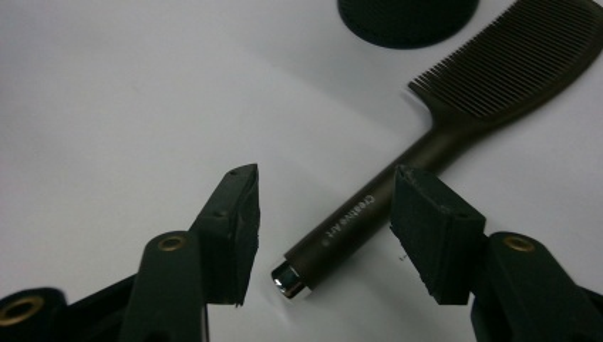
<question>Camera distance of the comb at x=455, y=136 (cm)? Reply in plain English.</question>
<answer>The comb at x=455, y=136 has a depth from the camera of 13.9 centimeters.</answer>
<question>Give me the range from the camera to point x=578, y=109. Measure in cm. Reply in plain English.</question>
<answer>Relative to the camera, point x=578, y=109 sits at a depth of 14.9 centimeters.</answer>
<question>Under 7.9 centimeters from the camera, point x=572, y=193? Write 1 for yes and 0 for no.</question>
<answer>0</answer>
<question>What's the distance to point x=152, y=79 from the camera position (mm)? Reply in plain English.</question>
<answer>Along the camera's viewing axis, point x=152, y=79 is 198 millimeters out.</answer>
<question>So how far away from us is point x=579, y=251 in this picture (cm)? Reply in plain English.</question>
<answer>Measured from the camera, point x=579, y=251 is 12.8 centimeters away.</answer>
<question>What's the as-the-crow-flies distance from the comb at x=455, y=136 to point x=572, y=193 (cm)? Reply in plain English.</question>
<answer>The straight-line distance between the comb at x=455, y=136 and point x=572, y=193 is 5.7 centimeters.</answer>
